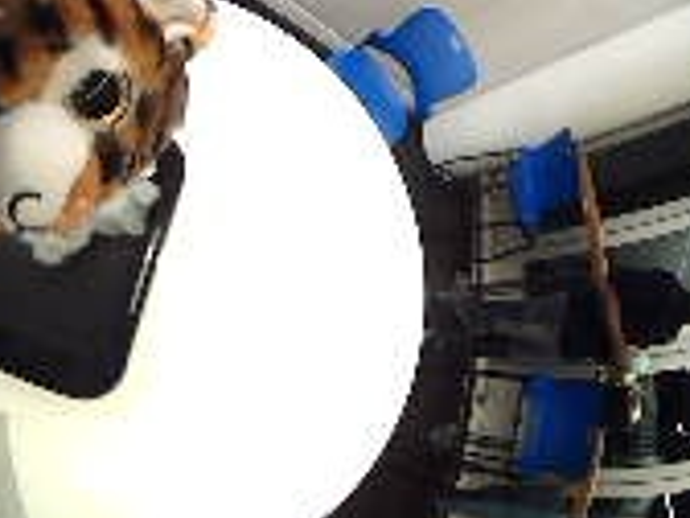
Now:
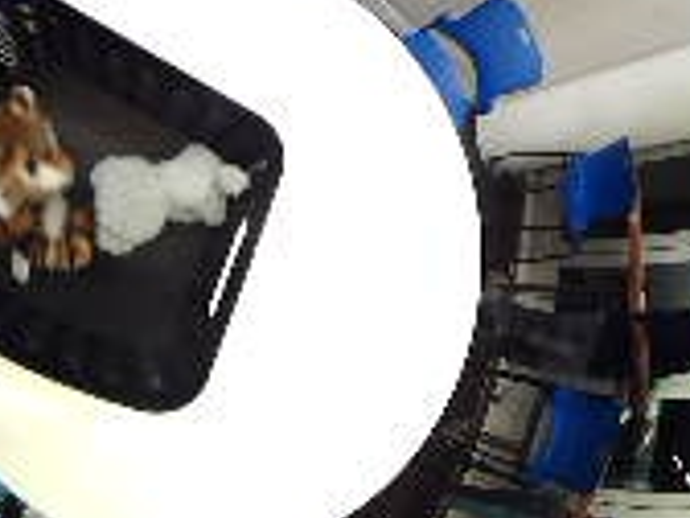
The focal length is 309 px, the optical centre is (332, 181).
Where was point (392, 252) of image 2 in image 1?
[323, 257]
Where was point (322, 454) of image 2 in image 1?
[275, 461]
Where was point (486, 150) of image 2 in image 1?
[432, 156]
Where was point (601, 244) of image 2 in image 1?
[562, 234]
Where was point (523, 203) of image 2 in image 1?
[479, 204]
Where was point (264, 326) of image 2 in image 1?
[197, 334]
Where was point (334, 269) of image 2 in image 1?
[263, 275]
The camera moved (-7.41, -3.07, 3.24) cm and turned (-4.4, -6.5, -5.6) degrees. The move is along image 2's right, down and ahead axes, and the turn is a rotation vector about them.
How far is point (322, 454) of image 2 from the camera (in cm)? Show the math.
In image 1: (275, 461)
Lens distortion: too large to triangulate
Depth by eye ≈ 40.7 cm
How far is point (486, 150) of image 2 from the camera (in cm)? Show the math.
In image 1: (432, 156)
Lens distortion: too large to triangulate
Depth by eye ≈ 216.7 cm
